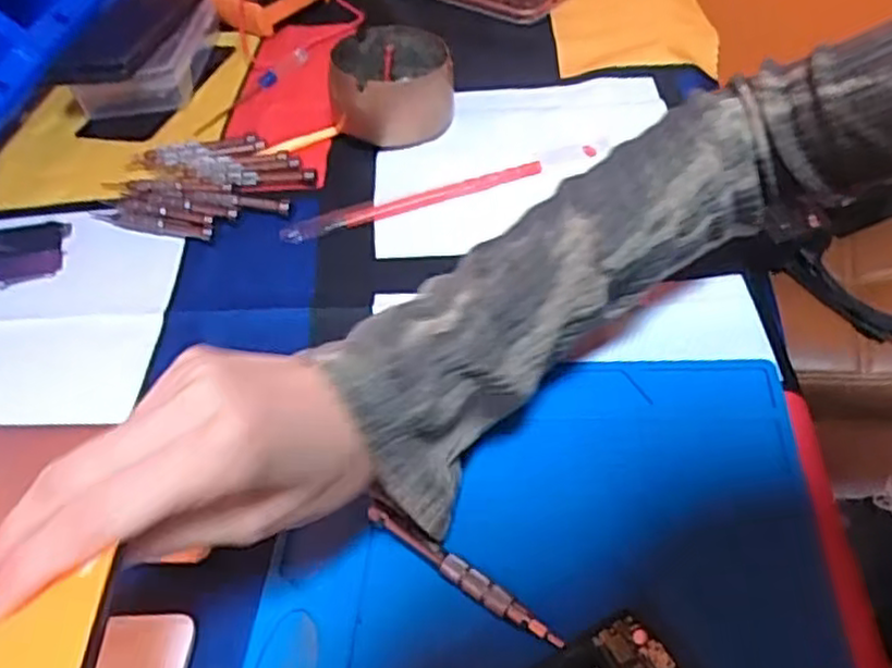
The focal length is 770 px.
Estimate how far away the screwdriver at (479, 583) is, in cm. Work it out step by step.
Edges: (369, 506), (560, 649)
Actual size parallel to the image plane ≈ 9.7 cm
Apparent size = √((560 - 369)² + (649 - 506)²) = 239 px
Distance from the camera = focal length × actual size / apparent size = 770 × 9.7 / 239 = 31.3 cm
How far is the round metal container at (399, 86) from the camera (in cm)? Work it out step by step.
Edges: (329, 86), (454, 86)
Actual size parallel to the image plane ≈ 8.9 cm
Apparent size = 454 - 329 = 125 px
Distance from the camera = focal length × actual size / apparent size = 770 × 8.9 / 125 = 54.8 cm
